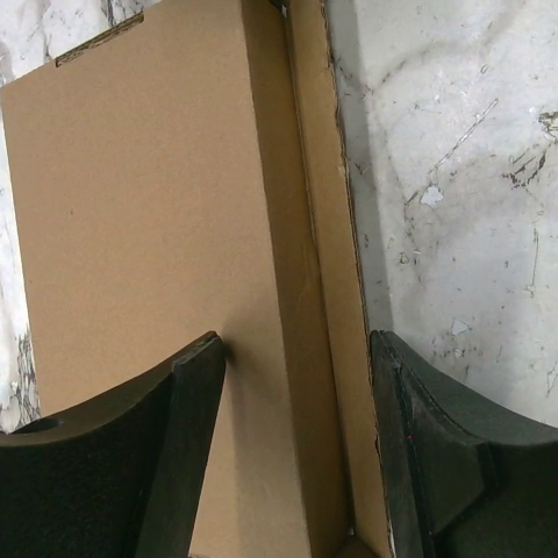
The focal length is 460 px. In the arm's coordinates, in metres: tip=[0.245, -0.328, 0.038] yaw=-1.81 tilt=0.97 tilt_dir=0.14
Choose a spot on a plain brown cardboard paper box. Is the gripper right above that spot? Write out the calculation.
Plain brown cardboard paper box: pixel (171, 144)
Spot straight below the gripper: (297, 341)
Error right in the image ≈ -0.042 m
Error up in the image ≈ 0.066 m
Image right, in the arm's axes = (cos(yaw), sin(yaw)) = (cos(-1.81), sin(-1.81)) = (-0.237, -0.972)
Image up, in the arm's axes = (-sin(yaw), cos(yaw)) = (0.972, -0.237)
Move = error right × image right + error up × image up = -0.042 × (-0.237, -0.972) + 0.066 × (0.972, -0.237) = (0.074, 0.025) m
New position = tip + move = (0.245, -0.328) + (0.074, 0.025) = (0.319, -0.303) m
Length of the move = √(0.074² + 0.025²) = 0.078 m
Lined up (within 0.02 m)? 0.078 ≥ 0.02, so no
